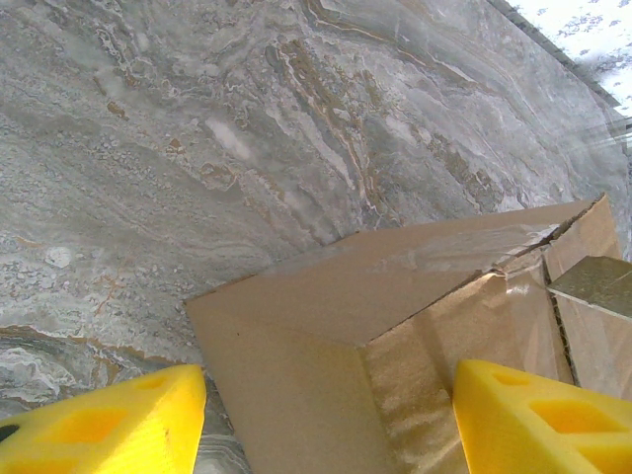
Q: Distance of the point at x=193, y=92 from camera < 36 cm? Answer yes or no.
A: Yes.
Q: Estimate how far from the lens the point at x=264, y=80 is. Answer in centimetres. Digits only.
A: 26.1
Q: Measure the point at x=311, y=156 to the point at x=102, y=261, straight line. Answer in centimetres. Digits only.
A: 15.0
